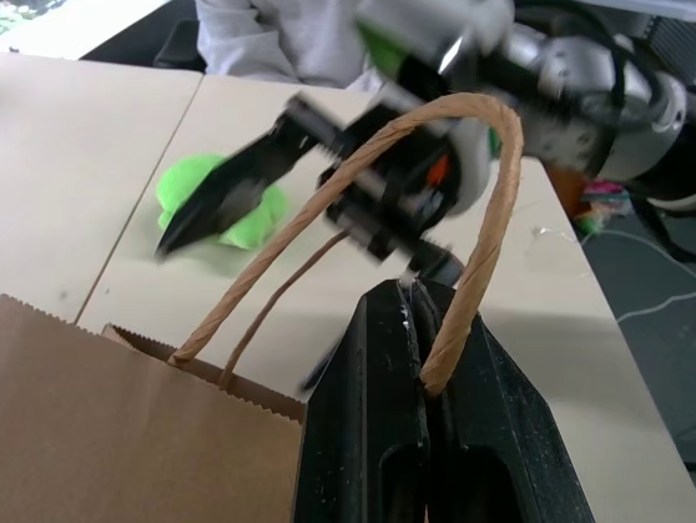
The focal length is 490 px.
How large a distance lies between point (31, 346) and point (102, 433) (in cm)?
3.1

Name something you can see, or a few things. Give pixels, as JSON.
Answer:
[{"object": "green plush toy", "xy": [255, 225]}]

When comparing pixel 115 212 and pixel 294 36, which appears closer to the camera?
pixel 115 212

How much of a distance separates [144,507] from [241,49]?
803mm

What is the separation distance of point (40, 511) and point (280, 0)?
81.8 cm

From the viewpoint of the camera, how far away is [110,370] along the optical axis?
115mm

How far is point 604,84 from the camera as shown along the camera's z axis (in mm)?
223

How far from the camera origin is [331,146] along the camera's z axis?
0.650 ft

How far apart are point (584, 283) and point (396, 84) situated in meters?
0.30

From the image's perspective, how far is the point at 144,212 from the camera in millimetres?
410

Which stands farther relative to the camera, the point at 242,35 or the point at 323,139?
the point at 242,35

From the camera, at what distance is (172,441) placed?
105 millimetres

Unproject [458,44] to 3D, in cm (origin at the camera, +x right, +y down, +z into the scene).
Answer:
(3.9, -7.7, 17.2)

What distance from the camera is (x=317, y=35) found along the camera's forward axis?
791mm

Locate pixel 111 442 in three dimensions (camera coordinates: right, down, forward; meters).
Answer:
(-0.051, 0.039, 0.106)

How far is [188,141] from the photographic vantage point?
493 mm

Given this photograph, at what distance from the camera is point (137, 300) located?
0.34 m
